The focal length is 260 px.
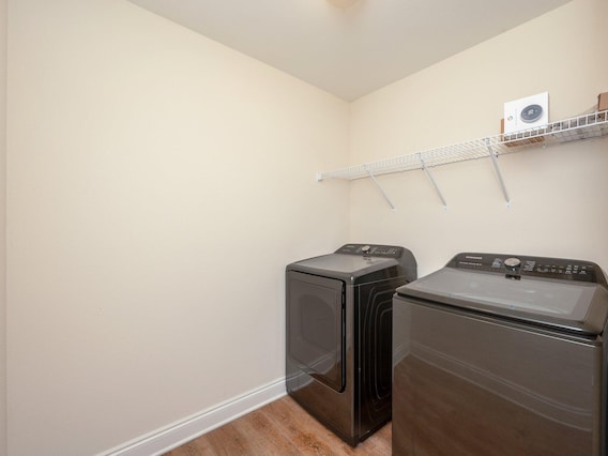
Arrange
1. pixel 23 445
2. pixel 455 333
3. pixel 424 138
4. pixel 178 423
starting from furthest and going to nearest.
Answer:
1. pixel 424 138
2. pixel 178 423
3. pixel 23 445
4. pixel 455 333

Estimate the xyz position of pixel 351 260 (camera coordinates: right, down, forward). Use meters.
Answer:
(0.37, 0.25, 2.04)

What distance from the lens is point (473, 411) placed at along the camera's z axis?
38.9 inches

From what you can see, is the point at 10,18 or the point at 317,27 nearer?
the point at 10,18

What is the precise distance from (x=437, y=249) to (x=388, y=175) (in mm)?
745

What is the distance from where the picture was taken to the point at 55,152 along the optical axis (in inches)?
50.8

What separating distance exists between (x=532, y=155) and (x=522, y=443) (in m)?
1.43

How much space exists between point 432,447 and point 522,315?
69 cm

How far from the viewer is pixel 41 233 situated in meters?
1.26

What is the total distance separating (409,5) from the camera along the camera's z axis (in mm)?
1458

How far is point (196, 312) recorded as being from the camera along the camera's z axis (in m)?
1.72

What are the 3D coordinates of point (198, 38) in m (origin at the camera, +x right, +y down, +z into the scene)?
(-0.68, -1.23, 1.72)

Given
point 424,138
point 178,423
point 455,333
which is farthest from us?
point 424,138

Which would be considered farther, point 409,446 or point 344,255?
point 344,255

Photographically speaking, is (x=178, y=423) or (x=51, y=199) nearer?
(x=51, y=199)

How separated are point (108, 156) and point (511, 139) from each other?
84.6 inches

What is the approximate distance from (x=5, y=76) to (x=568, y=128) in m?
2.50

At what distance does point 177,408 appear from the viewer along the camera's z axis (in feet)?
5.37

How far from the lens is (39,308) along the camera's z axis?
126cm

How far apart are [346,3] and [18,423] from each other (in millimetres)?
2585

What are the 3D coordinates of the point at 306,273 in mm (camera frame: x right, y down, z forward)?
(22, 327, 1894)

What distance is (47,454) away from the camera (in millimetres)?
1279

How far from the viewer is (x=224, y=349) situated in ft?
6.00
